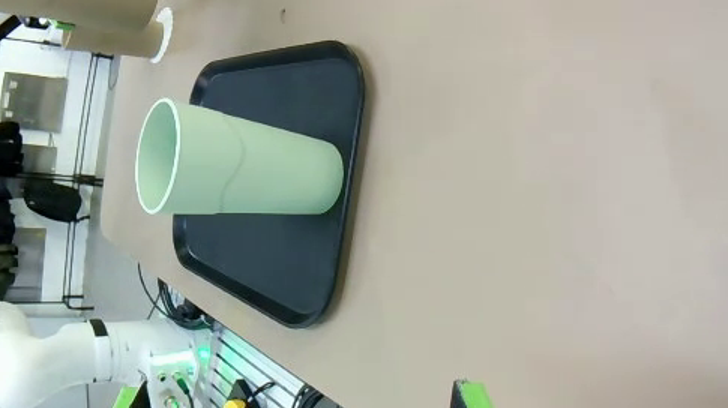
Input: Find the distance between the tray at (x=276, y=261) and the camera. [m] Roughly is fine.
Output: approximately 0.54m
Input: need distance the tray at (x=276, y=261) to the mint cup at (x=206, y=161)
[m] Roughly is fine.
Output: approximately 0.19m
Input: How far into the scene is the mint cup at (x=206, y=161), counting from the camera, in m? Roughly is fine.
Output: approximately 0.38m
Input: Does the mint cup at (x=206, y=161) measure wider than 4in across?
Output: no
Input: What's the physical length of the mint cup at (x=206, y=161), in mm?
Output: approximately 170mm
